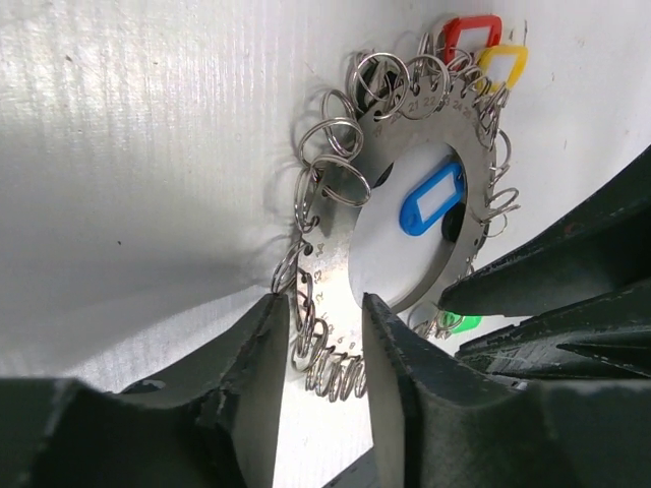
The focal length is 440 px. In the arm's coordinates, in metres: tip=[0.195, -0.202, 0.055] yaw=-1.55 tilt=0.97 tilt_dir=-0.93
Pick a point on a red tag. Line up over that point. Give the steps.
Red tag: pixel (482, 24)
Going straight down, the gripper lands at: (263, 274)
Error right in the picture ≈ 0.121 m
Error up in the picture ≈ 0.092 m
Picture right, in the arm's axes = (cos(yaw), sin(yaw)) = (cos(-1.55), sin(-1.55)) = (0.021, -1.000)
Picture up, in the arm's axes = (-sin(yaw), cos(yaw)) = (1.000, 0.021)
Move = error right * picture right + error up * picture up = 0.121 * (0.021, -1.000) + 0.092 * (1.000, 0.021) = (0.095, -0.119) m
Goal = tip + move = (0.195, -0.202) + (0.095, -0.119) = (0.290, -0.321) m
Length of the move = sqrt(0.095^2 + (-0.119)^2) = 0.152 m
Lined up to begin with (within 0.02 m)? 0.152 >= 0.02, so no
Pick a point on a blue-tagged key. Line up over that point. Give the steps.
Blue-tagged key: pixel (437, 193)
Going straight down, the gripper lands at: (263, 274)
Error right in the picture ≈ 0.101 m
Error up in the picture ≈ 0.014 m
Picture right, in the arm's axes = (cos(yaw), sin(yaw)) = (cos(-1.55), sin(-1.55)) = (0.021, -1.000)
Picture up, in the arm's axes = (-sin(yaw), cos(yaw)) = (1.000, 0.021)
Move = error right * picture right + error up * picture up = 0.101 * (0.021, -1.000) + 0.014 * (1.000, 0.021) = (0.016, -0.101) m
Goal = tip + move = (0.195, -0.202) + (0.016, -0.101) = (0.211, -0.303) m
Length of the move = sqrt(0.016^2 + (-0.101)^2) = 0.102 m
Lined up to begin with (within 0.02 m)? 0.102 >= 0.02, so no
